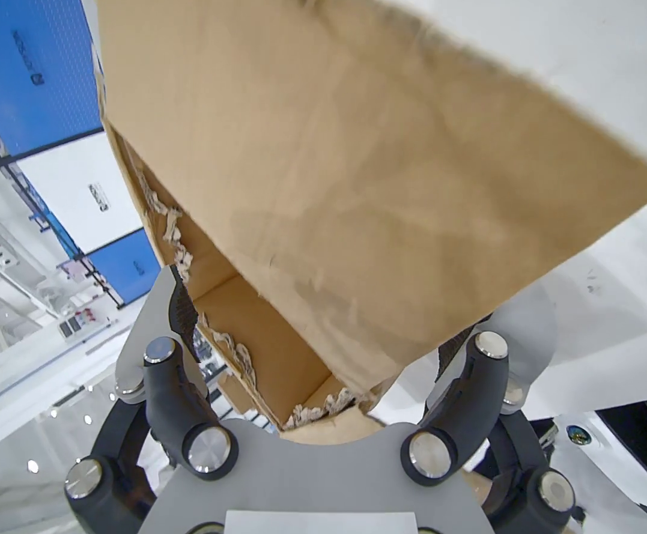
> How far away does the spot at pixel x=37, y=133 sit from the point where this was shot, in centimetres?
217.9 centimetres
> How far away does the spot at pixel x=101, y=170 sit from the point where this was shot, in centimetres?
279.1 centimetres
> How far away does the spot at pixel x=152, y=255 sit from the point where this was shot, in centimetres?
408.5 centimetres
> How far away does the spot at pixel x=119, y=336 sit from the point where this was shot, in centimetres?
421.5 centimetres
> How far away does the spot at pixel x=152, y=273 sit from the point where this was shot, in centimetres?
429.6 centimetres
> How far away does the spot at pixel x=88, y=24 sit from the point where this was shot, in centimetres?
190.3 centimetres
